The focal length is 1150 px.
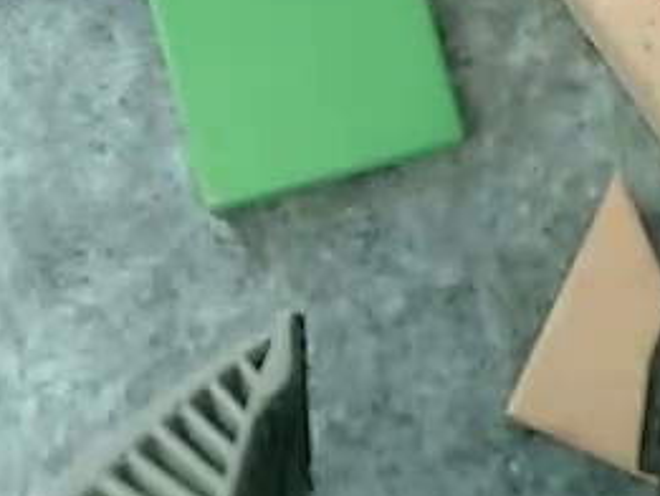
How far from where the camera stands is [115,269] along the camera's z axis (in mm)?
146

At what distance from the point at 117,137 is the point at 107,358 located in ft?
0.09

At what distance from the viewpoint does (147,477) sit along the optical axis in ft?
0.34

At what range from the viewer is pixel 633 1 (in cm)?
13.4

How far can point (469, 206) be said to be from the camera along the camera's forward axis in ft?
0.47

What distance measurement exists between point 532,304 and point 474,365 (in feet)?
0.03

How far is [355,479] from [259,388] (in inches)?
1.34

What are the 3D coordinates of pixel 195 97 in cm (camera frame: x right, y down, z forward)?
(-1.5, -1.7, 13.1)

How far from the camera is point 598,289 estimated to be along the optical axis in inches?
5.15

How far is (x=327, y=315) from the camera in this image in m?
0.14

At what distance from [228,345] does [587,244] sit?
0.150 ft

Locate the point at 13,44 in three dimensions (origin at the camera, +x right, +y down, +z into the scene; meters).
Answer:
(-0.041, -0.026, 0.150)

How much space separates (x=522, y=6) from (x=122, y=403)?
0.234ft

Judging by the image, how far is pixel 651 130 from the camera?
143 mm

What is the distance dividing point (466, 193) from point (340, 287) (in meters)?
0.02

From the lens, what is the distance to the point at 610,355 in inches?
5.12

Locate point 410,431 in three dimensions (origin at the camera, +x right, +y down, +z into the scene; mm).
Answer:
(10, 22, 141)

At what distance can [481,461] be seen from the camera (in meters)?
0.14
